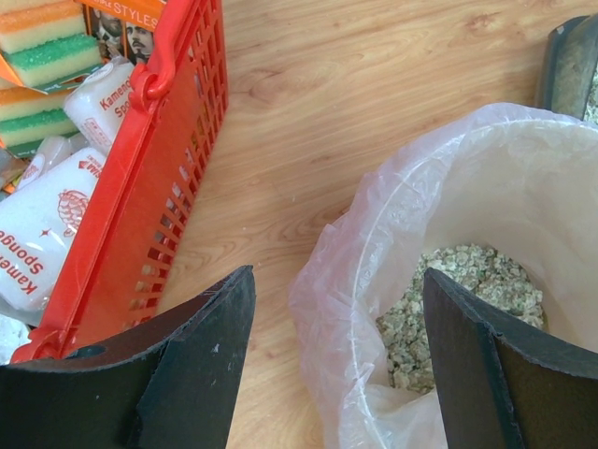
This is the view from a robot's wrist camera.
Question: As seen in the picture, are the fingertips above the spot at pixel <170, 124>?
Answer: No.

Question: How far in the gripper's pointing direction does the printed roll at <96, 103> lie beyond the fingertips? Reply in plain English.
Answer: Moving straight along its axis, the tool tip reaches the level of the printed roll at <96, 103> after 18.2 cm.

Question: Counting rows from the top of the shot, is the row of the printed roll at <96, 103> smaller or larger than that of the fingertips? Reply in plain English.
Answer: The row number is smaller for the printed roll at <96, 103>.

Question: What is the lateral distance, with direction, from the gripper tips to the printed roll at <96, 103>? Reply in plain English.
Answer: Lining my fingers up with the printed roll at <96, 103> takes a sideways move of 18.4 cm left.

